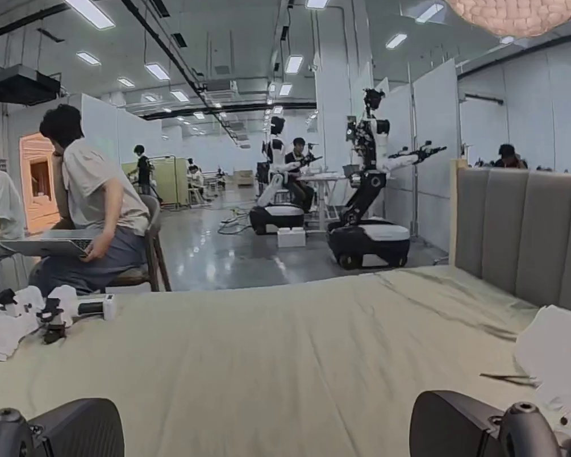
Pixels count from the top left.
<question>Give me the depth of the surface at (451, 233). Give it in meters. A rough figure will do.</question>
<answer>The surface at (451, 233) sits about 1.07 meters away.</answer>
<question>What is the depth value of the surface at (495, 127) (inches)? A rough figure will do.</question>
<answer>It's about 268 inches away.</answer>
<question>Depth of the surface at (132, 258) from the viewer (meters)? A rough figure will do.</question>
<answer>I'd say 1.31 meters.</answer>
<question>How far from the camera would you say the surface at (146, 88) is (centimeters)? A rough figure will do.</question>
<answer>Roughly 705 centimeters.</answer>
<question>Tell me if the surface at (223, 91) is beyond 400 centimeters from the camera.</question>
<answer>yes</answer>
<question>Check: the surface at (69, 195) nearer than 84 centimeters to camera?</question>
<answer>no</answer>
